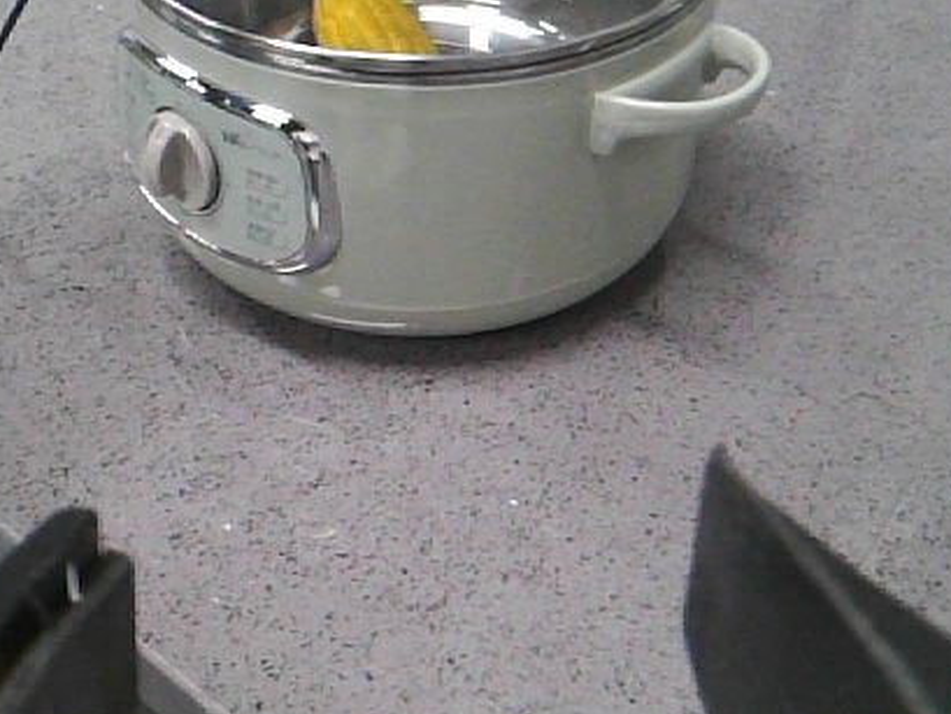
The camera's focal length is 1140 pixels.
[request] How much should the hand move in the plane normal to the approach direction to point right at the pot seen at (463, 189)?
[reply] right by 2.4 centimeters, down by 4.3 centimeters
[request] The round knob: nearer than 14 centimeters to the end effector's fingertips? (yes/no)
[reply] no
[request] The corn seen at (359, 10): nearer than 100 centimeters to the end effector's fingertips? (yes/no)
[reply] yes
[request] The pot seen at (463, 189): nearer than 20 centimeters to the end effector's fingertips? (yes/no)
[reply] no
